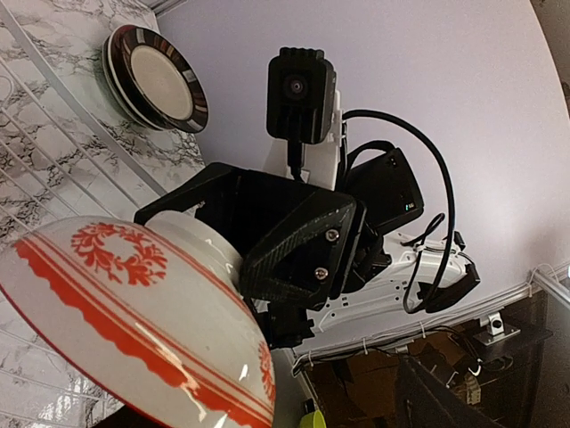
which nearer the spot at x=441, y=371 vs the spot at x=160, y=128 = the spot at x=160, y=128
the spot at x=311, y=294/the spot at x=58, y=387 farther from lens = the spot at x=58, y=387
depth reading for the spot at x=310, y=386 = 31.5 in
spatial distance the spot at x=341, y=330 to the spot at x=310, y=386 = 9.0 in
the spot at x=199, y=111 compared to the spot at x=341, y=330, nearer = the spot at x=199, y=111
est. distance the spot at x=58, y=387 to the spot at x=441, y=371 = 34.6 in
